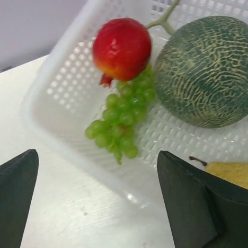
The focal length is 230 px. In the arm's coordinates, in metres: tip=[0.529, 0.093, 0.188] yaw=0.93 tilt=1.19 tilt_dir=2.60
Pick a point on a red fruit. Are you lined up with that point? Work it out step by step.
Red fruit: at (122, 47)
Spot straight below the gripper: (120, 172)
Error right in the image ≈ 0.010 m
Error up in the image ≈ 0.134 m
Image right, in the arm's axes = (cos(yaw), sin(yaw)) = (cos(0.93), sin(0.93)) = (0.598, 0.802)
Image up, in the arm's axes = (-sin(yaw), cos(yaw)) = (-0.802, 0.598)
Move = error right · image right + error up · image up = 0.010 · (0.598, 0.802) + 0.134 · (-0.802, 0.598) = (-0.101, 0.088) m
Target = tip + move = (0.529, 0.093) + (-0.101, 0.088) = (0.428, 0.181) m
Length of the move = √((-0.101)² + 0.088²) = 0.134 m
Lined up (within 0.02 m)? 0.134 ≥ 0.02, so no
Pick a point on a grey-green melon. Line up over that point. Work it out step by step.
Grey-green melon: at (213, 70)
Spot straight below the gripper: (120, 172)
Error right in the image ≈ 0.093 m
Error up in the image ≈ 0.082 m
Image right, in the arm's axes = (cos(yaw), sin(yaw)) = (cos(0.93), sin(0.93)) = (0.598, 0.802)
Image up, in the arm's axes = (-sin(yaw), cos(yaw)) = (-0.802, 0.598)
Move = error right · image right + error up · image up = 0.093 · (0.598, 0.802) + 0.082 · (-0.802, 0.598) = (-0.010, 0.124) m
Target = tip + move = (0.529, 0.093) + (-0.010, 0.124) = (0.519, 0.217) m
Length of the move = √((-0.010)² + 0.124²) = 0.124 m
Lined up already (within 0.02 m)? 0.124 ≥ 0.02, so no
